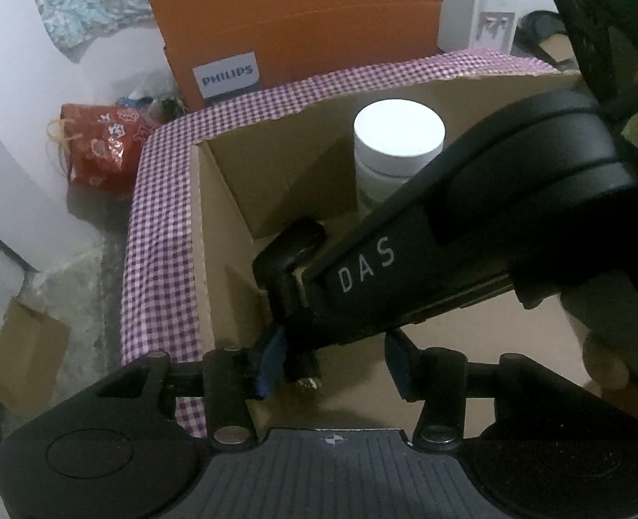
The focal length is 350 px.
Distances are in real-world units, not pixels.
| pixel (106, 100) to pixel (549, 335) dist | 139 cm |
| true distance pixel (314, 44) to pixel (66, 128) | 69 cm |
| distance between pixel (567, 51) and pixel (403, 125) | 164 cm |
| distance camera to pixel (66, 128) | 67 cm |
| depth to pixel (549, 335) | 22 cm |
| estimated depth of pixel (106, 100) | 100 cm |
